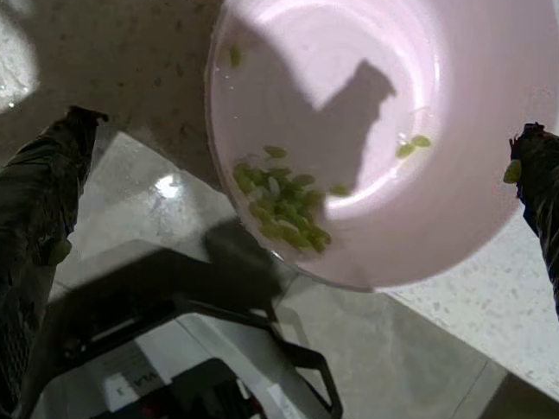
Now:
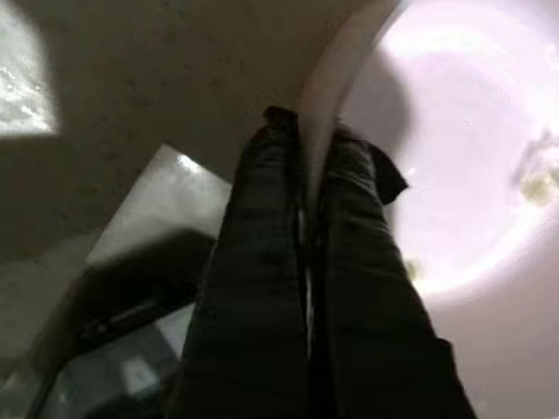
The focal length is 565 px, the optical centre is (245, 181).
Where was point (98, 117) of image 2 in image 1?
[69, 109]
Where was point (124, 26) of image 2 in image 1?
[88, 40]
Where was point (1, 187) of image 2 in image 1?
out of view
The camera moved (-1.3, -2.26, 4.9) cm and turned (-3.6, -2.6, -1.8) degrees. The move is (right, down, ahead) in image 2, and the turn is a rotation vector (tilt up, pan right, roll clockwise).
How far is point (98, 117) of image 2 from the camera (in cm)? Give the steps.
Match in image 1: (69, 109)
Lens distortion: small
With the camera's turn undone = (69, 109) rotated by (3.6, 2.6, 1.8) degrees = (98, 69)
Shift in y = 69 - 117 = -48 px
Pixels from centre = 69 - 181 = -112 px
Depth = (focal length * move down - pixels from centre * move ahead) / shift = (565 * (-2.26) - (-112) * 4.9) / (-48) = (-1276.9 - (-548.8)) / (-48) = -728.1 / (-48) = 15.2 cm
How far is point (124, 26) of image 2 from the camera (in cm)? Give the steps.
Match in image 1: (88, 40)
Lens distortion: small
With the camera's turn undone = (88, 40) rotated by (3.6, 2.6, 1.8) degrees = (118, -1)
Shift in y = -1 - 26 = -27 px
Pixels from centre = -1 - 181 = -182 px
Depth = (focal length * move down - pixels from centre * move ahead) / shift = (565 * (-2.26) - (-182) * 4.9) / (-27) = (-1276.9 - (-891.8)) / (-27) = -385.1 / (-27) = 14.3 cm
